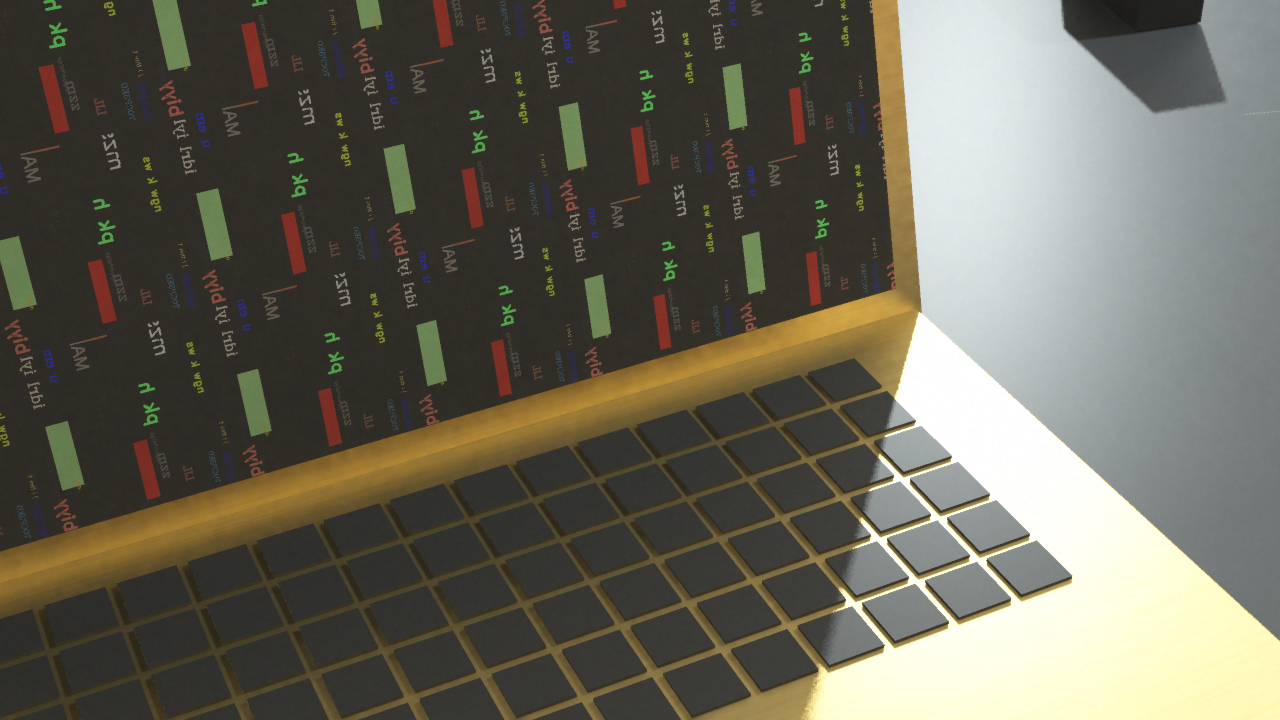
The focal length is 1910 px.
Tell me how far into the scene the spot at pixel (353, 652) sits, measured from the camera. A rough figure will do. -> It's 481 millimeters away.
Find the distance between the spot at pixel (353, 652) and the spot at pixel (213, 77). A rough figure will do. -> Roughly 151 millimeters.
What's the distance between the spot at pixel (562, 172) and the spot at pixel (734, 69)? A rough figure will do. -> roughly 59 millimeters
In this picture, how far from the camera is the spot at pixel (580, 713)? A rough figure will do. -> Around 462 millimeters.
